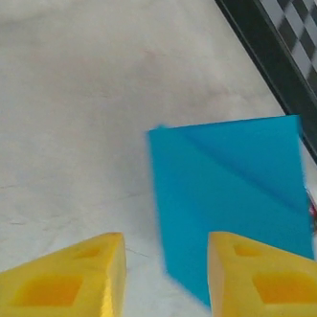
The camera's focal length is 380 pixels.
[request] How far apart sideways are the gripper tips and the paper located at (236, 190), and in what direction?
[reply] Right 4.2cm
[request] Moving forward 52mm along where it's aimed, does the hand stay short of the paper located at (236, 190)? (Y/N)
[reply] Y
